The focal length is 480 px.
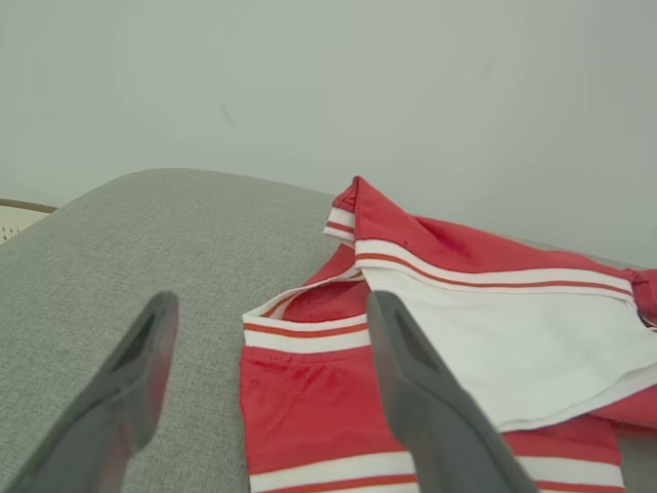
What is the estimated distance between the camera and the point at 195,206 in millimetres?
389

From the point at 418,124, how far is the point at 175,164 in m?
0.324

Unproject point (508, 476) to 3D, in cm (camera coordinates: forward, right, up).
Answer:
(6.3, 2.3, -3.0)

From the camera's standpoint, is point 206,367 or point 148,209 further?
point 148,209

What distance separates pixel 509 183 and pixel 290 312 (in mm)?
448

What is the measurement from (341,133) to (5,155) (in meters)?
0.513

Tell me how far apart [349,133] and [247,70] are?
0.484ft

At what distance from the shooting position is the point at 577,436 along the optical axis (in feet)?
0.692

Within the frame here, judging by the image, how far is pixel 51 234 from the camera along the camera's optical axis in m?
0.330

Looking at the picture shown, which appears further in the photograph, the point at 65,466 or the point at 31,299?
the point at 31,299

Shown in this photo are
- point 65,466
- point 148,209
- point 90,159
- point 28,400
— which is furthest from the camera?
point 90,159

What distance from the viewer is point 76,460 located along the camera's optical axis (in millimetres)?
64

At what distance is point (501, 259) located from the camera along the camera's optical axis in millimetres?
289

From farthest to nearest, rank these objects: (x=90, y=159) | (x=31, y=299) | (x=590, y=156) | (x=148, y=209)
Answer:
(x=90, y=159)
(x=590, y=156)
(x=148, y=209)
(x=31, y=299)

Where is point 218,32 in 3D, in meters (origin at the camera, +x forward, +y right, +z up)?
(0.573, -0.134, 0.260)

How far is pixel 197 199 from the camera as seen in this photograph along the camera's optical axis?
402 mm

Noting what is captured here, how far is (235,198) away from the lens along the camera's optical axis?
1.367 ft

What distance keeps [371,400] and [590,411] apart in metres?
0.090

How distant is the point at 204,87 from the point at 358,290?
43.9cm

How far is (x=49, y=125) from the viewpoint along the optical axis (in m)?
0.645

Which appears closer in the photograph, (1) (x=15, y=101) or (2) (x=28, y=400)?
(2) (x=28, y=400)

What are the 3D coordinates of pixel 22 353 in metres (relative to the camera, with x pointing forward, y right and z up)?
(0.221, -0.154, -0.055)

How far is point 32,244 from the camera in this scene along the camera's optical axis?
12.42 inches
